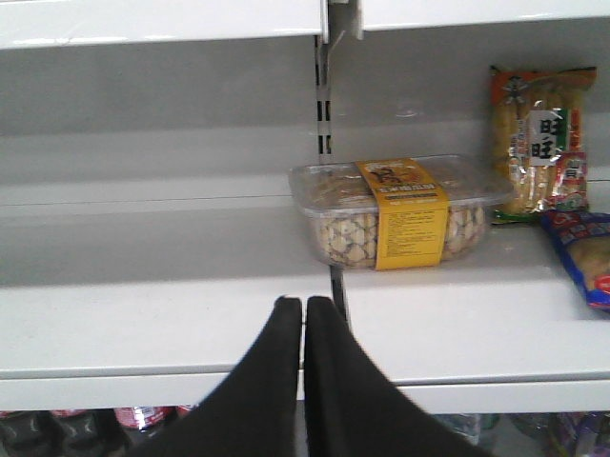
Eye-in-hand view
- The spot at pixel 417,159 to the spot at pixel 132,167, how far? Measure in cm.
= 41.4
- Depth estimate for the spot at pixel 214,213, please. Measure in cm.
= 72.1
- Check whether the spot at pixel 132,167 lies at a greater depth than the spot at pixel 451,361.
= yes
